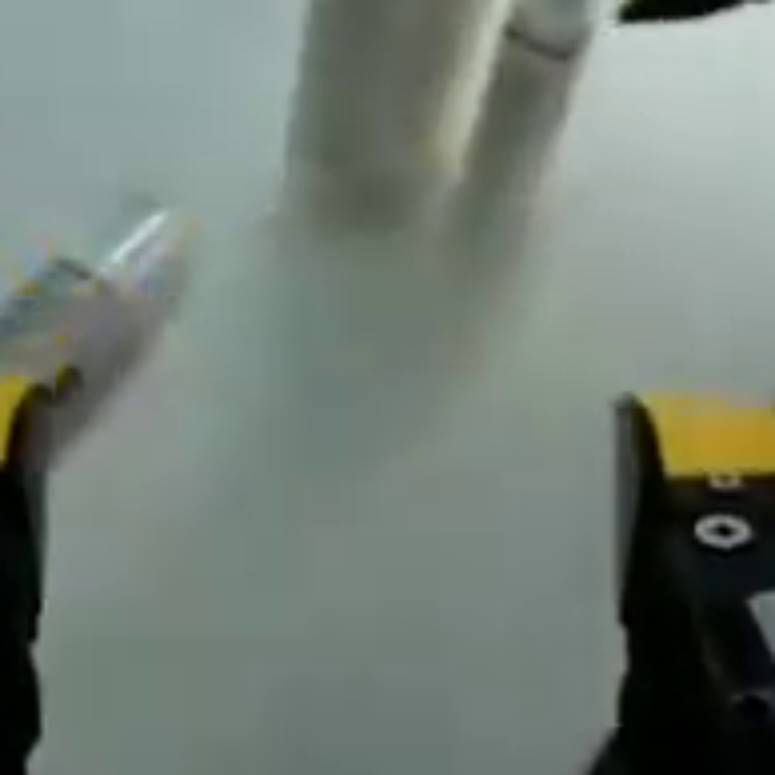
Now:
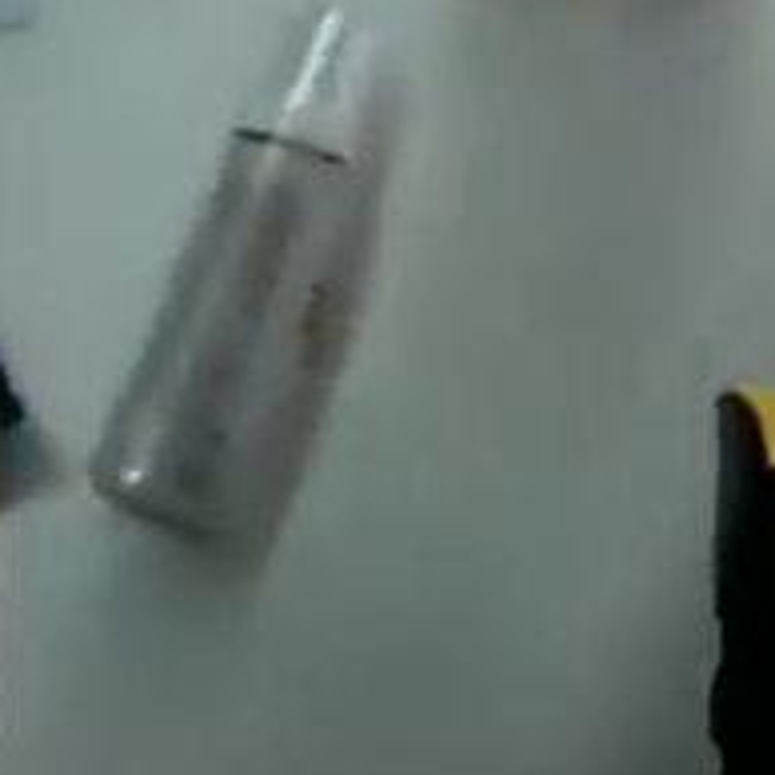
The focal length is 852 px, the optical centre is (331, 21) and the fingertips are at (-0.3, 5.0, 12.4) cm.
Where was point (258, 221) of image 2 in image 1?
[55, 325]
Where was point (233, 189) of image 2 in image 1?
[42, 296]
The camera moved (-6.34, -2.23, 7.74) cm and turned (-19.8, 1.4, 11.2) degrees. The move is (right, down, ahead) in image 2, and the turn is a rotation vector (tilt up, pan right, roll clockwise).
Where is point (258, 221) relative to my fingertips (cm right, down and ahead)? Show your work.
In image 1: (55, 325)
Lens distortion: too large to triangulate
Depth ~ 16.8 cm
Right of the camera = (x - centre x) * depth / focal length = (258 - 331) * 16.8 / 852 = -1.4 cm
Down from the camera = (y - centre y) * depth / focal length = (221 - 21) * 16.8 / 852 = 3.9 cm
From the fingertips = (right, down, depth) - fingertips = (-1.4, 3.9, 16.8) - (-0.3, 5.0, 12.4) = (-1.1, -1.1, 4.4) cm
Would closing now pinch that exact spot? no
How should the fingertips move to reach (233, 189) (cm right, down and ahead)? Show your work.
In image 1: (42, 296)
Lens distortion: too large to triangulate
Depth ~ 17.3 cm
Right of the camera = (x - centre x) * depth / focal length = (233 - 331) * 17.3 / 852 = -2.0 cm
Down from the camera = (y - centre y) * depth / focal length = (189 - 21) * 17.3 / 852 = 3.4 cm
From the fingertips = (right, down, depth) - fingertips = (-2.0, 3.4, 17.3) - (-0.3, 5.0, 12.4) = (-1.7, -1.6, 4.9) cm
Would closing now pinch that exact spot? no
